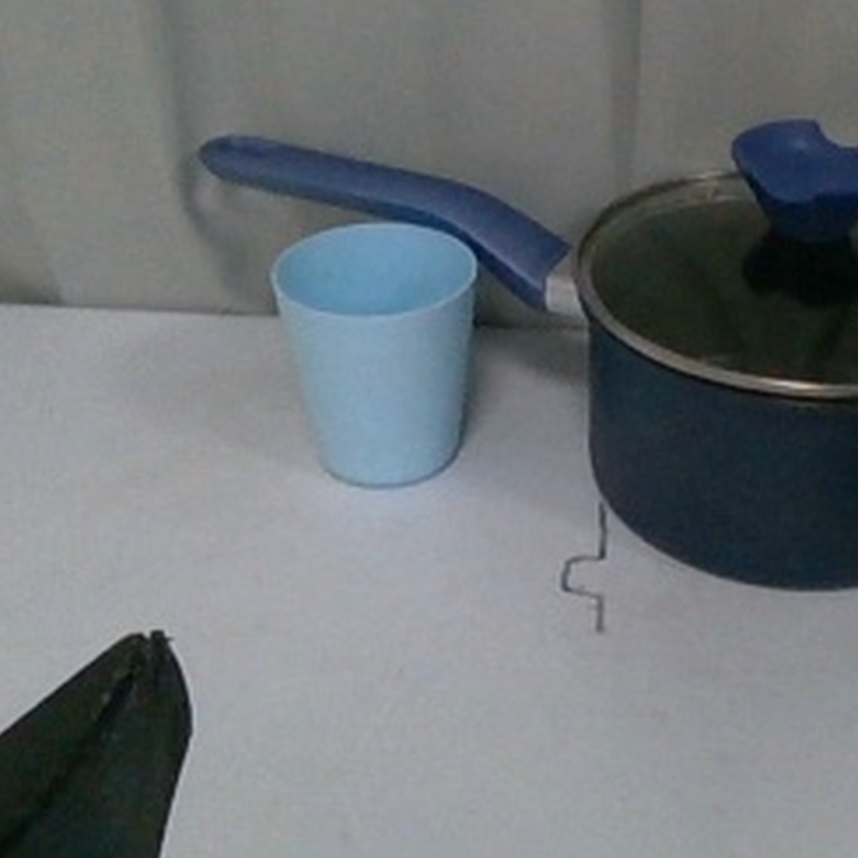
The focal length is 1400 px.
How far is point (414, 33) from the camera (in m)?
0.553
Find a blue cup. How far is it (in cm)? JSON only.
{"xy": [400, 404], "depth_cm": 52.5}
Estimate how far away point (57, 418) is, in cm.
58.5
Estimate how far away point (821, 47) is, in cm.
55.5
